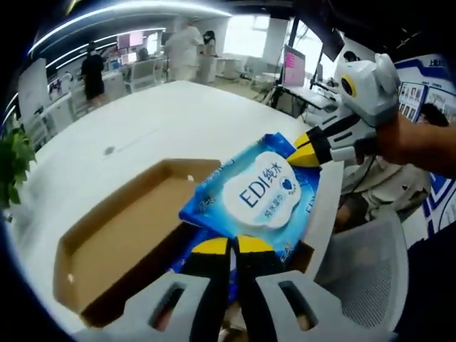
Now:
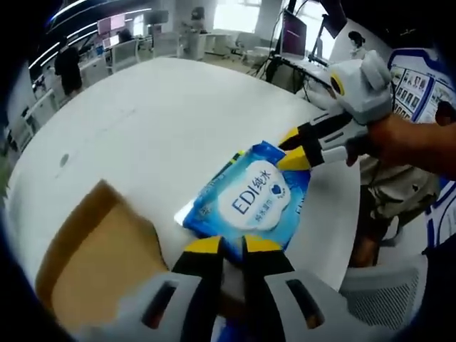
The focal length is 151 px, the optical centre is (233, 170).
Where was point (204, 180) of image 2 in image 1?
hidden
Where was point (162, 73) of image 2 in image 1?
[187, 97]
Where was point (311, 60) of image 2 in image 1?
[312, 84]
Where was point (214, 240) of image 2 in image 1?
on the gripper
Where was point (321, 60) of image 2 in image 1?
[321, 84]
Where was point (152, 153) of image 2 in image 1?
[193, 152]
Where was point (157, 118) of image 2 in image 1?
[193, 131]
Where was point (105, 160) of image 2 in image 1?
[154, 154]
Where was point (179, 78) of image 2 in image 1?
[203, 102]
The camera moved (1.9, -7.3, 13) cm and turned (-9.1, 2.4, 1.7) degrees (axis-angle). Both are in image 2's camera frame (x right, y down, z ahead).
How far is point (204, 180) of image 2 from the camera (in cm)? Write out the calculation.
In image 1: hidden, so can't triangulate
Depth ≈ 22.3 cm
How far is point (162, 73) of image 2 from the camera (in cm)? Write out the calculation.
In image 1: (187, 97)
Lens distortion: too large to triangulate
Depth ≈ 47.9 cm
